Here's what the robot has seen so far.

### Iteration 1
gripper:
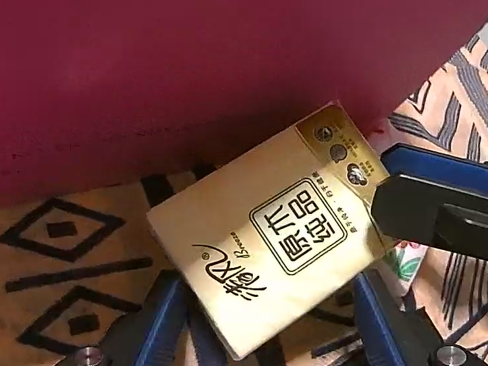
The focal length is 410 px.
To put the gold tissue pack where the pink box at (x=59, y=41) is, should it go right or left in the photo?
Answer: Left

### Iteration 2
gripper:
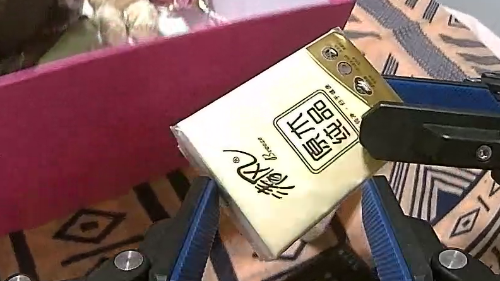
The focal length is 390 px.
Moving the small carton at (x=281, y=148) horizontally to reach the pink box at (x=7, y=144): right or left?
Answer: Left
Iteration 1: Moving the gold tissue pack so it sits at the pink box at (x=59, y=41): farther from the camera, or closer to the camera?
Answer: Closer
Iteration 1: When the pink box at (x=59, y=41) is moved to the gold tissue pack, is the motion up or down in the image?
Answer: Down
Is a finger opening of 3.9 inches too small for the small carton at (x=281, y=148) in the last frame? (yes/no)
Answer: No
